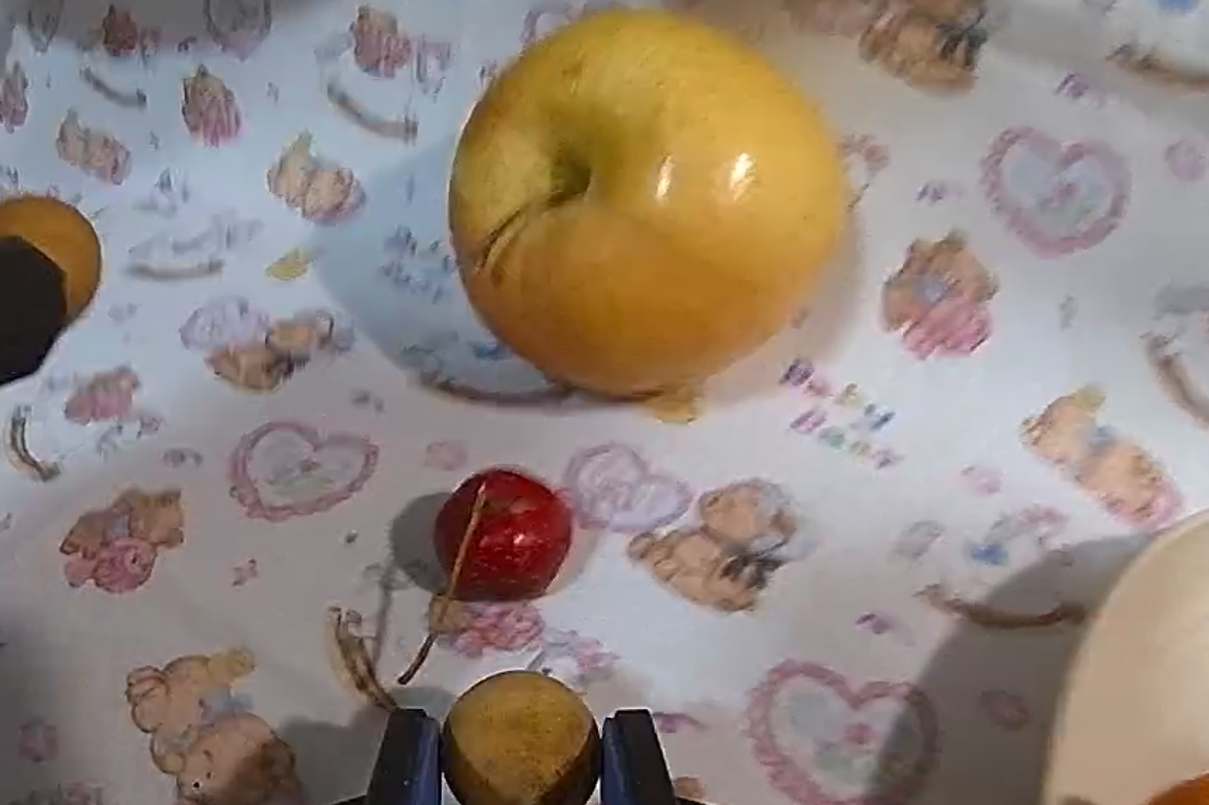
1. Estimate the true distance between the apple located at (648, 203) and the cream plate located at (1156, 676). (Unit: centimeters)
About 13.9 centimeters apart.
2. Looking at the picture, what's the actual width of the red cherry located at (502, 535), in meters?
roughly 0.027 meters
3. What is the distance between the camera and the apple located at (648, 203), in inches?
I'd estimate 6.3 inches.
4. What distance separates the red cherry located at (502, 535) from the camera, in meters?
Depth: 0.159 meters.
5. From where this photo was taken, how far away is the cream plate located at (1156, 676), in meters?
I'd estimate 0.135 meters.
